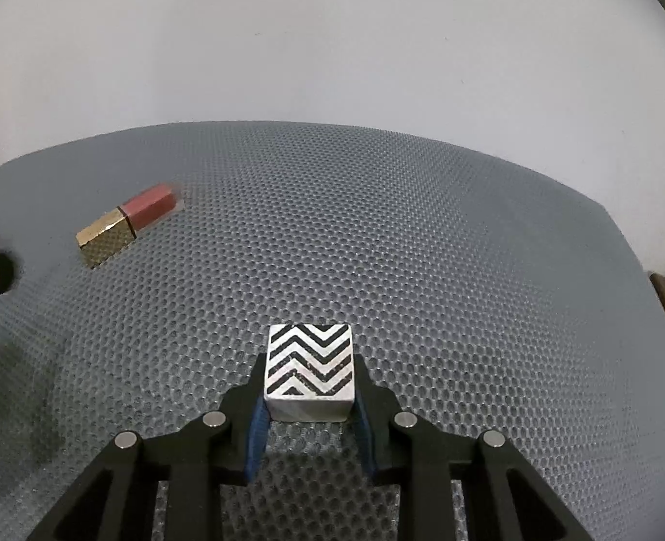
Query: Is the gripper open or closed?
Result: It's partly closed, with its fingers on either side of a small block.
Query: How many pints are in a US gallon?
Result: There are 8 pints in a US gallon.
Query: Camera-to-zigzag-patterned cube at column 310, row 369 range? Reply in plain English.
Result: Estimated at 98 mm.
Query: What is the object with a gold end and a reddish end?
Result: It's a small two-part block, gold at one end and dull red at the other, which looks a bit like a lipstick.
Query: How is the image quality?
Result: The image is a little soft and grainy, but the main things in it are easy to make out.
